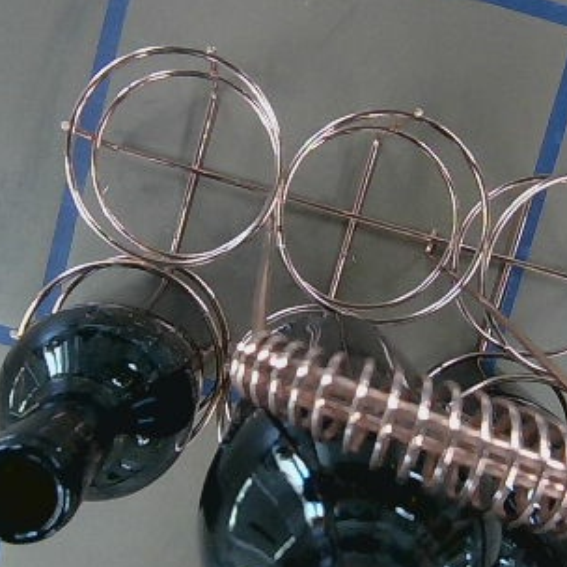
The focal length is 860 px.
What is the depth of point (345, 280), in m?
0.46
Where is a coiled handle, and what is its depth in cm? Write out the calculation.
Location: (493, 454)
Edge pixels: (451, 498), (493, 398)
Size in the image = √((493 - 451)² + (498 - 398)²) = 108 px
Real size ≈ 2.0 cm
Depth = focal length · real size / size in the image = 860 · 2.0 / 108 = 15.9 cm
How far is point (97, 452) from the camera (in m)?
0.25
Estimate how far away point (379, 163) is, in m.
0.46
